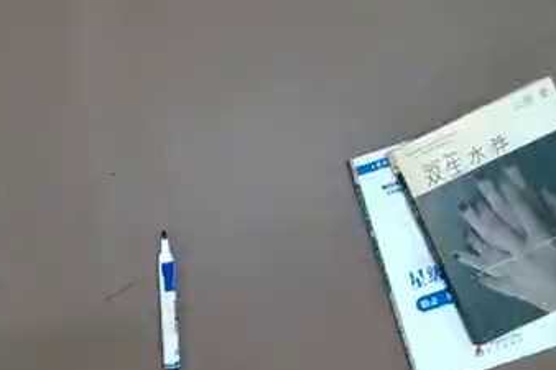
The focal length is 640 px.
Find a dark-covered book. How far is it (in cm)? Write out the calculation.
Location: (499, 181)
Edge pixels: (469, 115), (555, 308)
Apparent span = √((555 − 469)² + (308 − 115)²) = 211 px
Real span ≈ 20.6 cm
Depth = focal length × real span / apparent span = 640 × 20.6 / 211 = 62.5 cm
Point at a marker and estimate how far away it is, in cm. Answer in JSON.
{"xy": [166, 263], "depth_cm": 61.6}
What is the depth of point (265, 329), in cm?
63.3
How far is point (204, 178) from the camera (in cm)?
62.5
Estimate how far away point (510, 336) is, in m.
0.626
